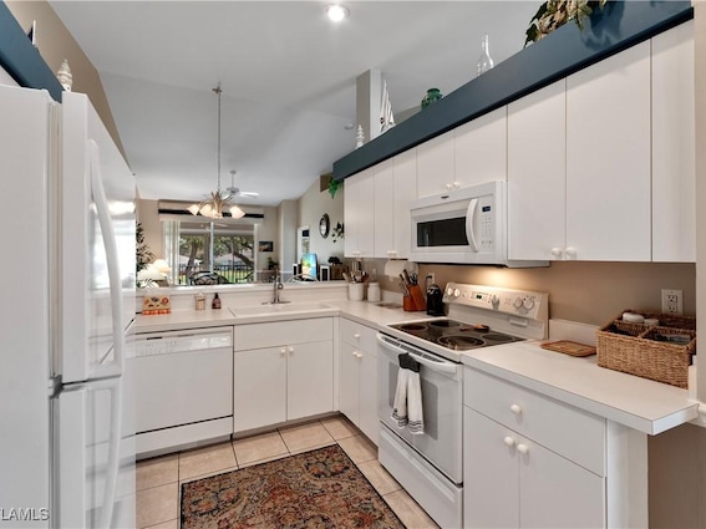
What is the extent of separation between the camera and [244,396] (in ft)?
8.33

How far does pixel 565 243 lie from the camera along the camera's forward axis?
1475mm

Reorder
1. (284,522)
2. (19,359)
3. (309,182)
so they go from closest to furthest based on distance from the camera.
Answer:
(19,359), (284,522), (309,182)

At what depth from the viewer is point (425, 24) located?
2.28 m

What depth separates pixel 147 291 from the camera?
2706mm

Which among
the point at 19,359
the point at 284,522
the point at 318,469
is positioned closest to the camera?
the point at 19,359

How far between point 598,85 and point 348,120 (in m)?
3.47

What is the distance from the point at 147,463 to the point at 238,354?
87 cm

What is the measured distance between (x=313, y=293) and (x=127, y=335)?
206 cm

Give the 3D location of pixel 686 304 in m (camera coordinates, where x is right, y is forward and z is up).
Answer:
(1.29, 1.34, -0.15)

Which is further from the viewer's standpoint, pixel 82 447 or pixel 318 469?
pixel 318 469

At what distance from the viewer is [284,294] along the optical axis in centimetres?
323

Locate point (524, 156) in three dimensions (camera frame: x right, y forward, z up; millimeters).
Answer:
(808, 1643, 508)

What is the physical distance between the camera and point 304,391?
8.91 feet

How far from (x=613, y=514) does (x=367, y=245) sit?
2.30 meters

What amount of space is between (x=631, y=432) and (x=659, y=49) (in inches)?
49.3

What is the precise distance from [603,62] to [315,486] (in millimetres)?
2484

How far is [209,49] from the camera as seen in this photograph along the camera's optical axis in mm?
2631

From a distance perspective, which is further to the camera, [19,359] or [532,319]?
[532,319]

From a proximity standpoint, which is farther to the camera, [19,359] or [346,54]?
[346,54]

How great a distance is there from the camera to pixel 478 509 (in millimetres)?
1510

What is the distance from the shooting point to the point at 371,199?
2.99m

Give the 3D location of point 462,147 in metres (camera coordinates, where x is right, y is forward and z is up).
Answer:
(0.63, 2.01, 0.67)
